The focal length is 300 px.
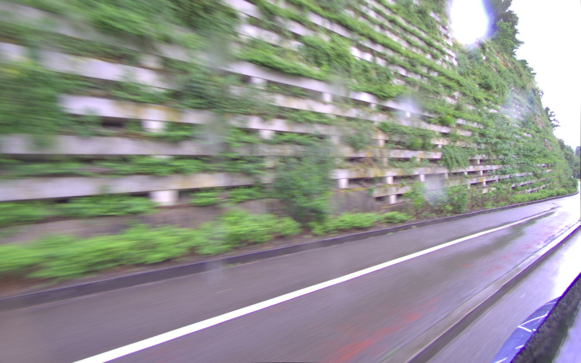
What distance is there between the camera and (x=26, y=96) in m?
3.97

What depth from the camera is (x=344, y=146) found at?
27.1ft

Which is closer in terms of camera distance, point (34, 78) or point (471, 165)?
point (34, 78)

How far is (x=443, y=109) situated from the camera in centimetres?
1326

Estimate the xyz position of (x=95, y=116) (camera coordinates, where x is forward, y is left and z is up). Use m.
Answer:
(4.55, 2.89, 0.91)

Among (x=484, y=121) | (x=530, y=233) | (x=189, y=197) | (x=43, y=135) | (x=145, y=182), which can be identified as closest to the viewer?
(x=43, y=135)

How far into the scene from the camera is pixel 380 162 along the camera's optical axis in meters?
9.62

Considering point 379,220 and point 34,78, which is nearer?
point 34,78

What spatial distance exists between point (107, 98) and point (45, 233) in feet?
6.79

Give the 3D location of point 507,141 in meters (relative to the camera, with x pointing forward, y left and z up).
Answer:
(20.29, -14.89, 2.38)

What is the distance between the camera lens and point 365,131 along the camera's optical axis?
8572 millimetres

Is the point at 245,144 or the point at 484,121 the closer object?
the point at 245,144

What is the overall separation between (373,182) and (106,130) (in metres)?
7.27

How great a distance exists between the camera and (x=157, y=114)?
17.1ft

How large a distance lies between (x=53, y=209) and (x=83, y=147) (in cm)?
93

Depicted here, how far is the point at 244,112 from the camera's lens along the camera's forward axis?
632 centimetres

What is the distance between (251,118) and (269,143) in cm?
64

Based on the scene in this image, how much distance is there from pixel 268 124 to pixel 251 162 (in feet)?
3.76

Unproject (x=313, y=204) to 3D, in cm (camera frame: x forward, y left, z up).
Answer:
(609, -54, -51)

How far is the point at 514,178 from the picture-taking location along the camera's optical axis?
18848 millimetres

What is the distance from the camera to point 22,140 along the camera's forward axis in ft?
13.0

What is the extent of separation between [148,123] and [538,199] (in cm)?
2235

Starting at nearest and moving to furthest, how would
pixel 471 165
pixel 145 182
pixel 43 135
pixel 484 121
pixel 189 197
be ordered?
pixel 43 135, pixel 145 182, pixel 189 197, pixel 471 165, pixel 484 121
